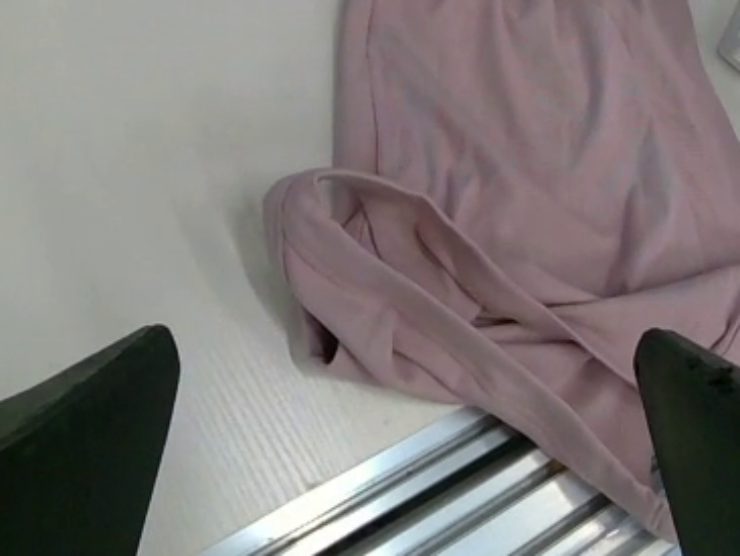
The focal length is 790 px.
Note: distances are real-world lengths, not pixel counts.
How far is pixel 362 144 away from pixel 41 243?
170 mm

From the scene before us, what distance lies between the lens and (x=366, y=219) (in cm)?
41.8

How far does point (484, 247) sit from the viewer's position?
0.439 m

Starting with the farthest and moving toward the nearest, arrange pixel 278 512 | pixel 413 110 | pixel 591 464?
pixel 413 110 → pixel 591 464 → pixel 278 512

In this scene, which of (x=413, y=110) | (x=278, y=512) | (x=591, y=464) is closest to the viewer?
(x=278, y=512)

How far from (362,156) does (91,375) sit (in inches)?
12.82

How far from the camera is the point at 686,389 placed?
0.402ft

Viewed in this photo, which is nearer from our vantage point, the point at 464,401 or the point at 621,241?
the point at 464,401

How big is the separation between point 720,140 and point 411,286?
0.934 ft

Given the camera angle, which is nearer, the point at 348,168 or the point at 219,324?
the point at 219,324

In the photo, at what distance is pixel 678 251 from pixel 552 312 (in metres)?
0.107

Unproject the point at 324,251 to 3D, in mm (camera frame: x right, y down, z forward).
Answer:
(-20, -12, 364)

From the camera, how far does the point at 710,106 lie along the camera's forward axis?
0.524 metres

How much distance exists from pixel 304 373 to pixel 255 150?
120mm

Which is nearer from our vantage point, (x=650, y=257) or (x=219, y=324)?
(x=219, y=324)

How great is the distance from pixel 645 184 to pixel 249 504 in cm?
30.0

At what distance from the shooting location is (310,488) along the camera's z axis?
39.1 centimetres

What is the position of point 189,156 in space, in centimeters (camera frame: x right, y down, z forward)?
(-9.2, -6.2, 40.8)

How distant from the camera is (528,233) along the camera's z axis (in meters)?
0.453

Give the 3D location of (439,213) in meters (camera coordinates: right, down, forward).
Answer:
(0.035, -0.033, 0.395)

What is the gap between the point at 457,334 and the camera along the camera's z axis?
391 millimetres

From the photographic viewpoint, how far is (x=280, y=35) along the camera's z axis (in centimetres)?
43.9

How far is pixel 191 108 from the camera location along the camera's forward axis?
41.4 cm
